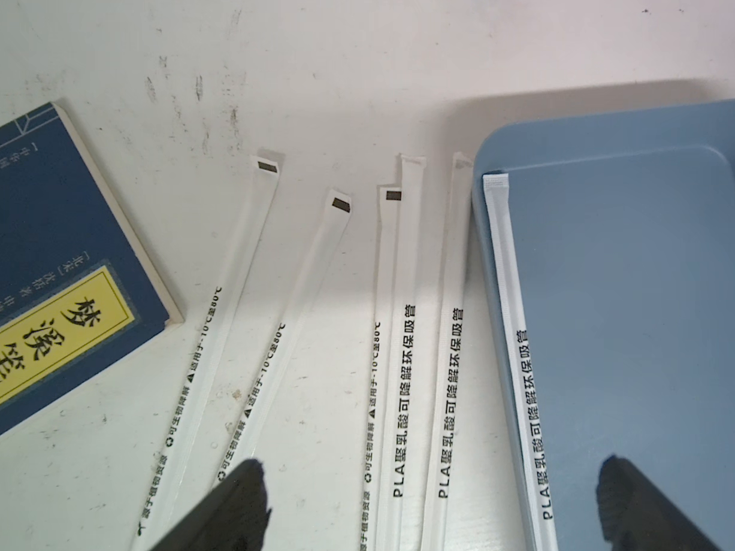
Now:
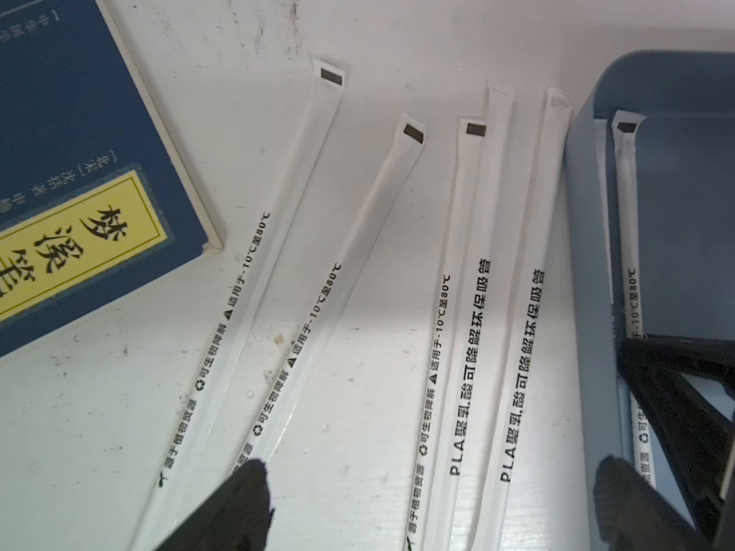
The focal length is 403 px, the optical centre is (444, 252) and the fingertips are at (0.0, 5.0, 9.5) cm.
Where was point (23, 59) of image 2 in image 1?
[8, 186]
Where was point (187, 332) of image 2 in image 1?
[156, 397]
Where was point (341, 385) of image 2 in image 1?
[294, 428]
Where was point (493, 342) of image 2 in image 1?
[423, 376]
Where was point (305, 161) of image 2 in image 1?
[250, 239]
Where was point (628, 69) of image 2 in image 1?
[501, 139]
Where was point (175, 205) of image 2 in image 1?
[140, 290]
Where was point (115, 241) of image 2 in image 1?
[91, 326]
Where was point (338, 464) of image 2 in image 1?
[295, 499]
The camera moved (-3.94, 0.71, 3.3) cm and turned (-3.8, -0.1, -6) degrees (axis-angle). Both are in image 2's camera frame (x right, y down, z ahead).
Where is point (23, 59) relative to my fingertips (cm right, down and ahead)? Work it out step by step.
In image 1: (8, 186)
Lens distortion: small, but non-square pixels can throw off triangulation
Depth by eye ≈ 16.5 cm
Right of the camera ≈ -17.3 cm
Down from the camera ≈ -7.4 cm
Offset = (right, down, depth) - fingertips = (-17.3, -7.4, 16.5) - (0.0, 5.0, 9.5) = (-17.3, -12.4, 7.0) cm
Between the fingers? no
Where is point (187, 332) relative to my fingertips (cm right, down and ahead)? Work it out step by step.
In image 1: (156, 397)
Lens distortion: small
With the camera's turn undone = (156, 397) rotated by (3.8, 0.1, 6) degrees = (151, 337)
Shift in x = 151 - 187 = -36 px
Pixels from centre = 151 - 444 = -293 px
Depth = (focal length · move right - pixels from centre · move ahead) / shift = (403 · (-3.94) - (-293) · 3.3) / (-36) = (-1587.82 - (-966.9)) / (-36) = -620.92 / (-36) = 17.2 cm
Right of the camera ≈ -11.0 cm
Down from the camera ≈ 3.2 cm
Offset = (right, down, depth) - fingertips = (-11.0, 3.2, 17.2) - (0.0, 5.0, 9.5) = (-11.0, -1.8, 7.7) cm
Between the fingers? no
